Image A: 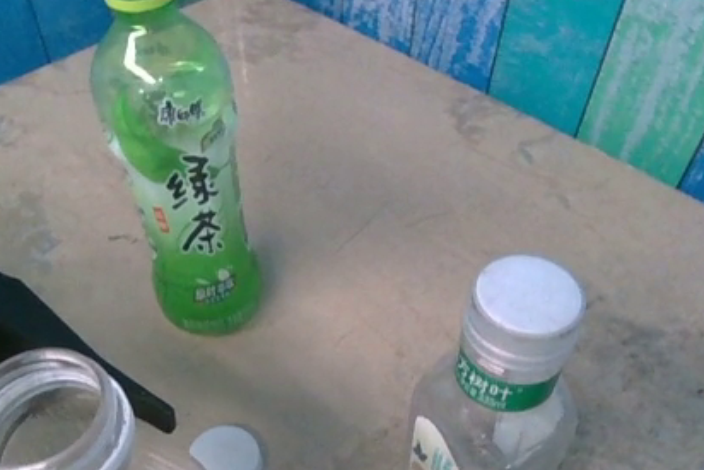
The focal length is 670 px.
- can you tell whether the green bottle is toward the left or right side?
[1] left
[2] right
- 1
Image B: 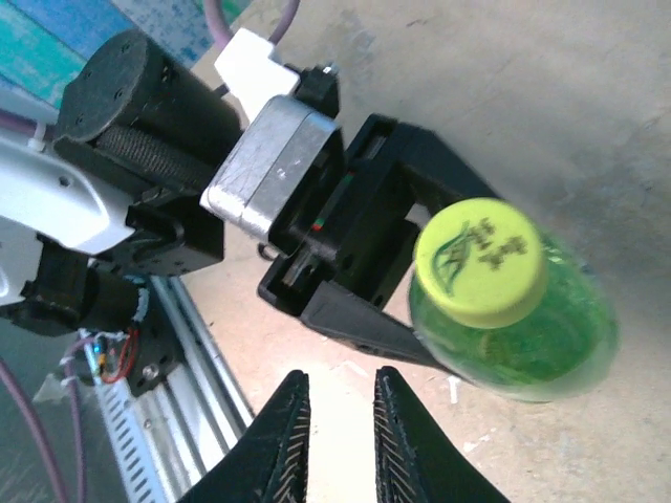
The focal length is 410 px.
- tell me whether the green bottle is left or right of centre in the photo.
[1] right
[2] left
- 1
